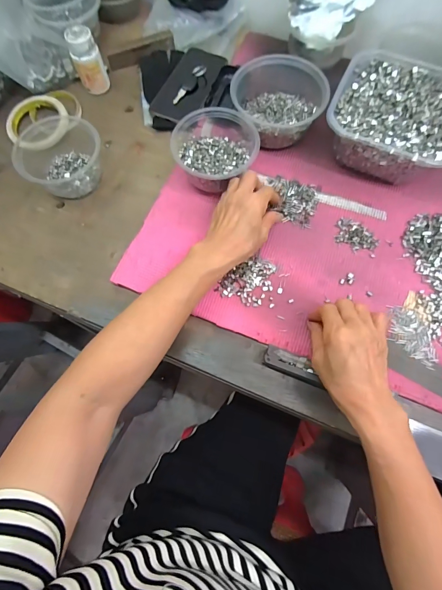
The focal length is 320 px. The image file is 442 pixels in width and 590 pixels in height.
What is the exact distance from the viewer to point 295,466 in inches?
37.20

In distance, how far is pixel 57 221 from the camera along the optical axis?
452 mm

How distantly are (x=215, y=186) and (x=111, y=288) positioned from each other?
193 mm

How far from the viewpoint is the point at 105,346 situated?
307 millimetres

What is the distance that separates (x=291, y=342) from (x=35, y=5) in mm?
666

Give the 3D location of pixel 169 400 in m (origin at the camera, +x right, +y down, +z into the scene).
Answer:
(-0.165, 0.340, 1.017)

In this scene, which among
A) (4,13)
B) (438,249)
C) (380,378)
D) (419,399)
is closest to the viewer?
(380,378)

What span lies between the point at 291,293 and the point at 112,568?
1.020 ft

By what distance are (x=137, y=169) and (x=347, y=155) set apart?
0.304m

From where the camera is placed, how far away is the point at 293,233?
0.430 m

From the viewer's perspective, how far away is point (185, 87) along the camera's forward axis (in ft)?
1.659

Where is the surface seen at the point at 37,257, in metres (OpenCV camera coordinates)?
(-0.252, -0.052, 0.433)

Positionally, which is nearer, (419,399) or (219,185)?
(419,399)

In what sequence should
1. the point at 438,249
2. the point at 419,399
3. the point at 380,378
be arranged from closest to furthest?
the point at 380,378 < the point at 419,399 < the point at 438,249

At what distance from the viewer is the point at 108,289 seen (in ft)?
1.362

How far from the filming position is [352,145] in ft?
1.364

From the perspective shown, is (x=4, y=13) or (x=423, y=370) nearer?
(x=423, y=370)

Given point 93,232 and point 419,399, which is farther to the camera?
point 93,232

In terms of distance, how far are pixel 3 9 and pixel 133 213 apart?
34.9 centimetres

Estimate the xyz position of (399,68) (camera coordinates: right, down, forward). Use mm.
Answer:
(248, -314, 438)

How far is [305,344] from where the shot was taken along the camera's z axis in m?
0.382

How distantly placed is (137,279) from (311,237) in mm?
238

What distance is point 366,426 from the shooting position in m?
0.288
